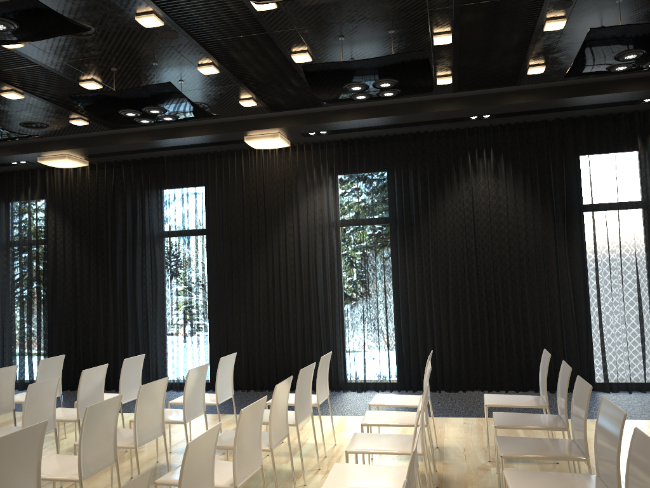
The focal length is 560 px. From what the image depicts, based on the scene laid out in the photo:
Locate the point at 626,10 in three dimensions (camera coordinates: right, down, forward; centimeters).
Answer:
(250, -193, 467)

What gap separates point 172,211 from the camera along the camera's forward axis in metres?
8.35

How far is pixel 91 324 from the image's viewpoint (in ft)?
27.8

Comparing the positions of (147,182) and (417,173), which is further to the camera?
(147,182)

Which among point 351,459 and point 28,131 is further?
point 28,131

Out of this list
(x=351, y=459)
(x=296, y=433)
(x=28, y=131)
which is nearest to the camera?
(x=351, y=459)

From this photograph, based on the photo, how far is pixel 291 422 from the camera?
14.3 ft

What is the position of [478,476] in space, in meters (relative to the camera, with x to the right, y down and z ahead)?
(1.18, 1.78, 4.32)

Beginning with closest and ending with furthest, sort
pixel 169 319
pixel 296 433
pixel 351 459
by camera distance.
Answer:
pixel 351 459, pixel 296 433, pixel 169 319

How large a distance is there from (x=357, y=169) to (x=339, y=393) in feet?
10.0

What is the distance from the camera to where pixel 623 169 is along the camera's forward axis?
6.99 metres

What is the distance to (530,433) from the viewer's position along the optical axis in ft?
17.7

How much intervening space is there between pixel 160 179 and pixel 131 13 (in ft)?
13.7

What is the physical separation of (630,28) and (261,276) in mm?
5310

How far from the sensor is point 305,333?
7.76m

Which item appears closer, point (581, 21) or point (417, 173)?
point (581, 21)

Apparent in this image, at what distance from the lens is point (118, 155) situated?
8.43 m

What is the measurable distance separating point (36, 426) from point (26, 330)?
6695 millimetres

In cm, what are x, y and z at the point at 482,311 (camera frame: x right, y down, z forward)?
(206, 87, 734)

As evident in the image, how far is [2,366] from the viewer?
8892 mm

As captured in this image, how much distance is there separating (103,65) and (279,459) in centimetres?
400

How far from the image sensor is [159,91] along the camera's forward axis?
16.8 ft

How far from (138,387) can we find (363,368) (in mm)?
3120
